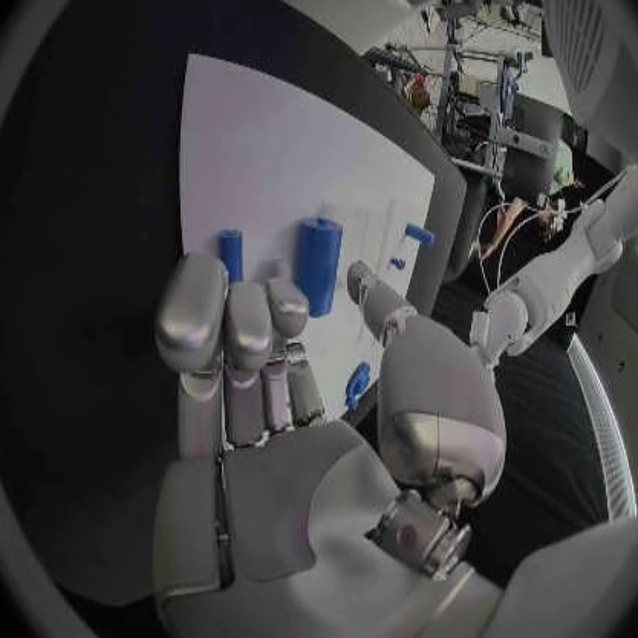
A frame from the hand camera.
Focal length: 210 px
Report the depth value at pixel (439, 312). 168.0 centimeters
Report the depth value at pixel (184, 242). 10.5 centimeters
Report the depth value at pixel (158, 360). 12.6 centimeters
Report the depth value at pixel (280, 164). 12.5 centimeters
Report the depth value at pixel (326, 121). 13.1 centimeters
